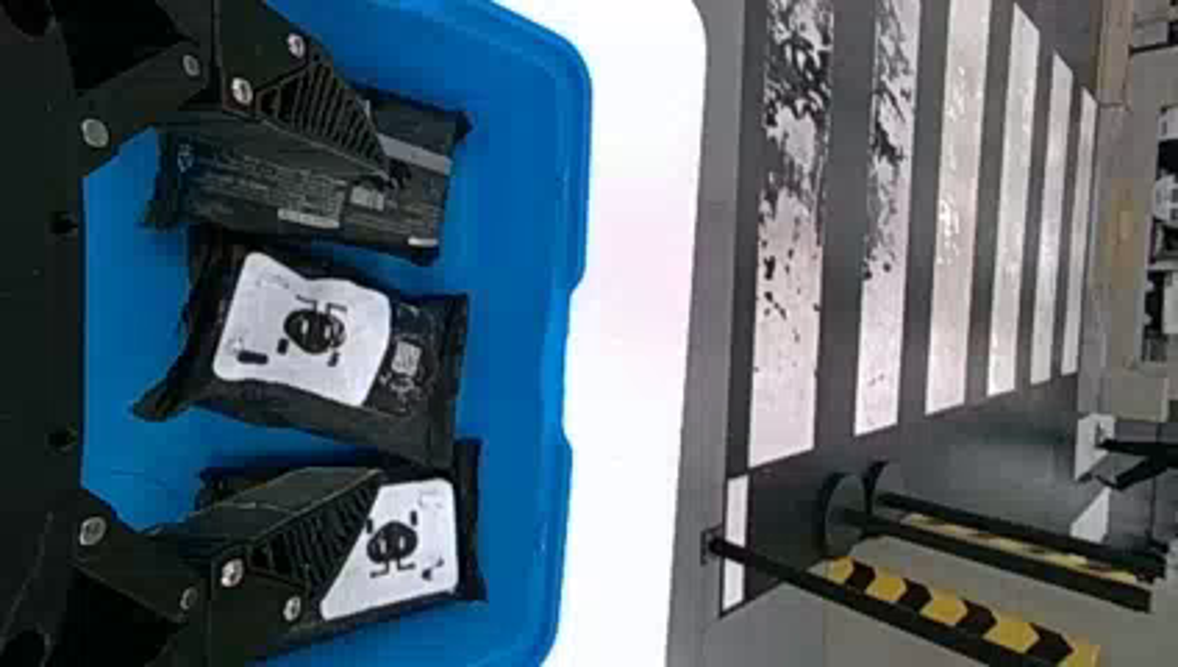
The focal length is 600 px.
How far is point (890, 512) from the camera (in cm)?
254.8
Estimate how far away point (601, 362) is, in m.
0.421
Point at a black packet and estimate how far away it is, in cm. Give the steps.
Pixel: (320, 354)
Edges: (187, 325), (459, 369)
Apparent size = sqrt((459 - 187)**2 + (369 - 325)**2) = 276 px
Real size ~ 12.0 cm
Depth = focal length * real size / apparent size = 600 * 12.0 / 276 = 26.1 cm
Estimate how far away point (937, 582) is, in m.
2.117
